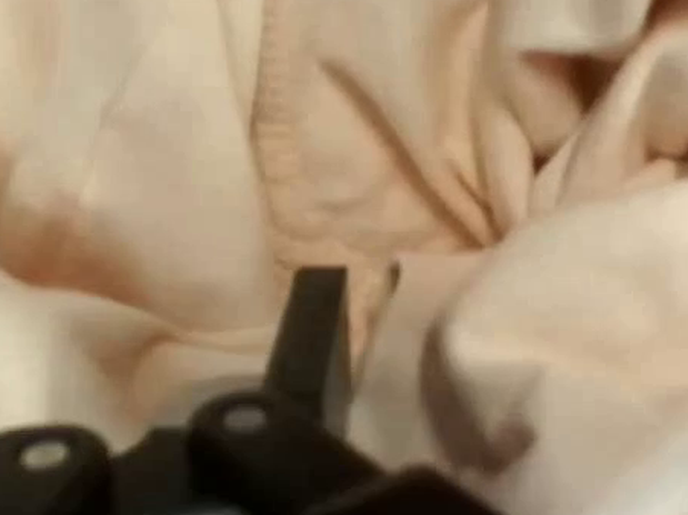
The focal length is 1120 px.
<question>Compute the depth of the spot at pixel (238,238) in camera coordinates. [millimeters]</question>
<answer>167</answer>
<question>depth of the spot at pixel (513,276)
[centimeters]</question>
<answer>14.5</answer>
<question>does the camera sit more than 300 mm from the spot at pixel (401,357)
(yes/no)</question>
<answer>no</answer>
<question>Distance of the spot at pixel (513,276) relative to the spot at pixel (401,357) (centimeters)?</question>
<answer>2.1</answer>
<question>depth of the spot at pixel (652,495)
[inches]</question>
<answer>5.5</answer>
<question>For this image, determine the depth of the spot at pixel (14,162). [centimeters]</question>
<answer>16.8</answer>
